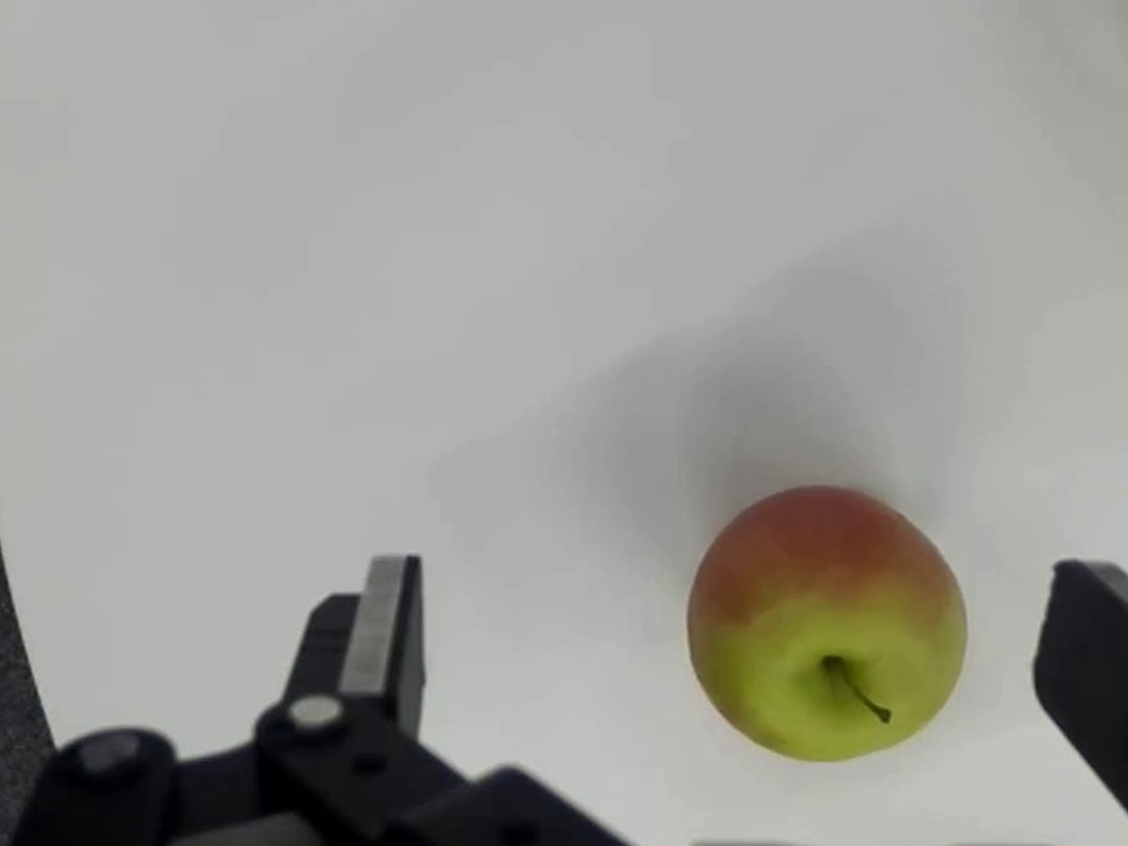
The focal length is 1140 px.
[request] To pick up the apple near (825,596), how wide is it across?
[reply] 64 mm
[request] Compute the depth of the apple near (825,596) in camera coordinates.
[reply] 260 mm
